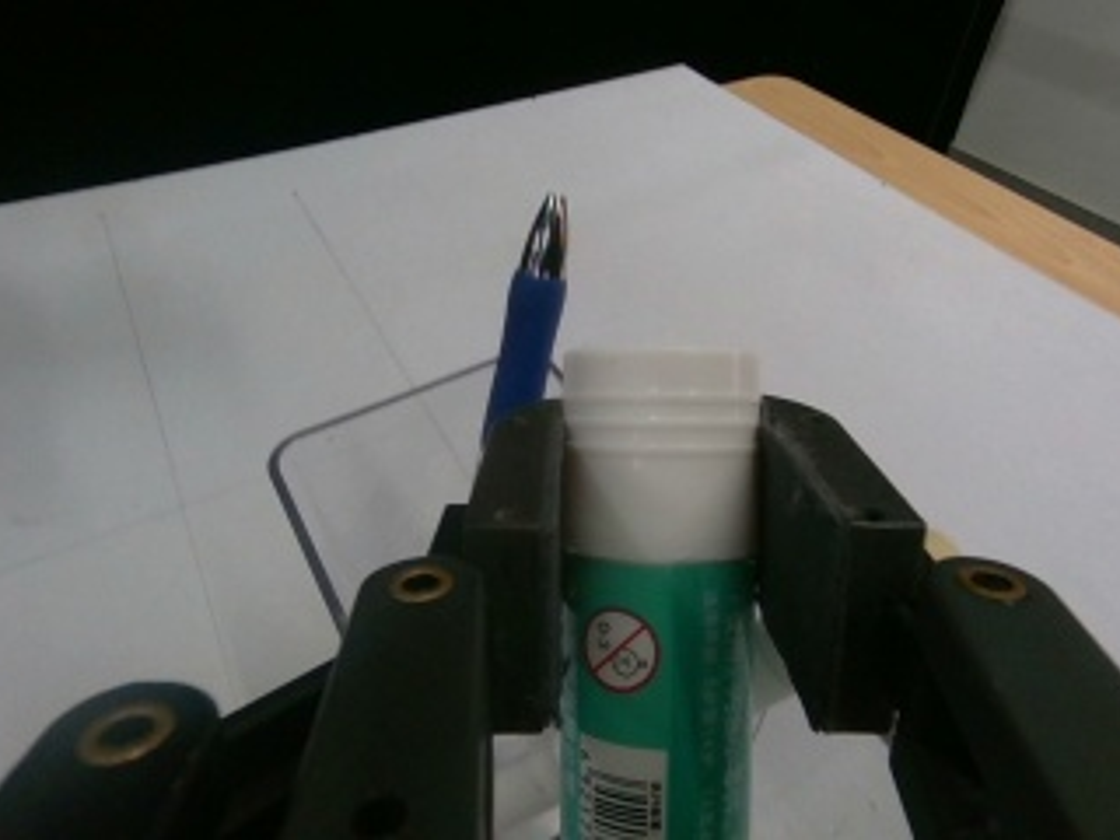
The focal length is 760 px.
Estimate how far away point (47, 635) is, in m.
0.23
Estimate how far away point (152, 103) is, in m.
0.65
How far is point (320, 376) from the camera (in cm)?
31.0
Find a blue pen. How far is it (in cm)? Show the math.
Position in the image: (537, 288)
Endpoints: (504, 315), (558, 325)
Span in the image = sqrt((558 - 504)**2 + (325 - 315)**2) = 55 px
Real span ~ 1.2 cm
Depth = focal length * real span / span in the image = 760 * 1.2 / 55 = 16.6 cm
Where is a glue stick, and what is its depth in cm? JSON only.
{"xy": [659, 407], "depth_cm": 9.1}
